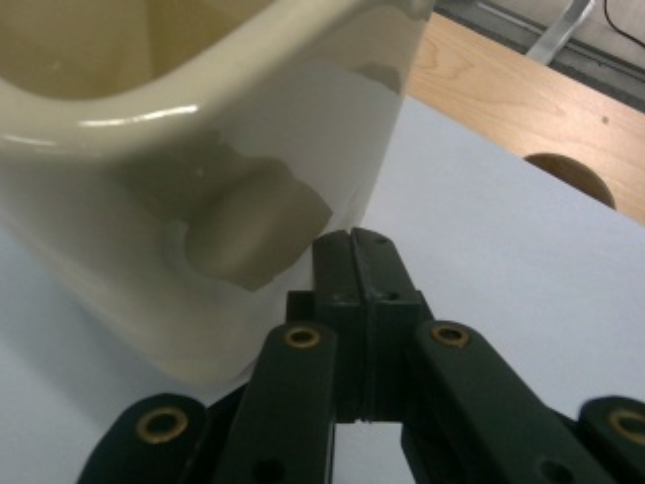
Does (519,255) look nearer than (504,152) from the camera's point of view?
Yes

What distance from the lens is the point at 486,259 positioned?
16.2 centimetres

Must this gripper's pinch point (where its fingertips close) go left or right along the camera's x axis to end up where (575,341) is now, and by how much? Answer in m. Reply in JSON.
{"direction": "right", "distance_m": 0.080}

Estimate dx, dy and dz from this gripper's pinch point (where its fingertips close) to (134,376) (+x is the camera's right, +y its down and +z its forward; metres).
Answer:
(-0.061, 0.033, 0.015)

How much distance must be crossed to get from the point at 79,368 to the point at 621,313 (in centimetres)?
18.1

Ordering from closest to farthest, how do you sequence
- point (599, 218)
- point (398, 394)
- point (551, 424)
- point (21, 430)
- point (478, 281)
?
point (551, 424) → point (398, 394) → point (21, 430) → point (478, 281) → point (599, 218)

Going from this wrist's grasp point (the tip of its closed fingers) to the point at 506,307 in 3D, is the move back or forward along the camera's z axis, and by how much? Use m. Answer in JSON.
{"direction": "forward", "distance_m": 0.041}

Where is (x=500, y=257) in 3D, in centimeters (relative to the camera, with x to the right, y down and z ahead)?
(6.6, 0.6, 16.3)

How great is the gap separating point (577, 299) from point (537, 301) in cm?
1.5

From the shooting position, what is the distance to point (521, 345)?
147 mm

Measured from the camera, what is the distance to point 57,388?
0.407ft

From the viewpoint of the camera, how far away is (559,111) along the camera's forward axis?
0.237 meters

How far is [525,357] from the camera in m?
0.145

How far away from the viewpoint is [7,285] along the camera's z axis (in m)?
0.137

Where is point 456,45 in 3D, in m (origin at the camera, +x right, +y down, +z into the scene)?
(0.078, -0.114, 0.256)

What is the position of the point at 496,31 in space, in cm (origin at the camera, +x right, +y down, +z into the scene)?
(51.0, -61.8, 129.3)

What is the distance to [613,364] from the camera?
0.148 m

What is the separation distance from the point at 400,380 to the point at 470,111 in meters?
0.189

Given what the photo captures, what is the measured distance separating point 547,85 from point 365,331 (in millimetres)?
230

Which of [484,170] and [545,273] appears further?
[484,170]

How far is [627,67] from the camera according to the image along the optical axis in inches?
50.57

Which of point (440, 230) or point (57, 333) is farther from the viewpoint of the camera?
point (440, 230)

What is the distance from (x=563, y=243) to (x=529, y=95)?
0.109 m

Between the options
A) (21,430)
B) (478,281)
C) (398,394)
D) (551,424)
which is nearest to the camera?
(551,424)

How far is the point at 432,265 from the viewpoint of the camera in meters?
0.158

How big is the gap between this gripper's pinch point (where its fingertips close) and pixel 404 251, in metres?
0.053

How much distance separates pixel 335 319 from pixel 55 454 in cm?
9.5
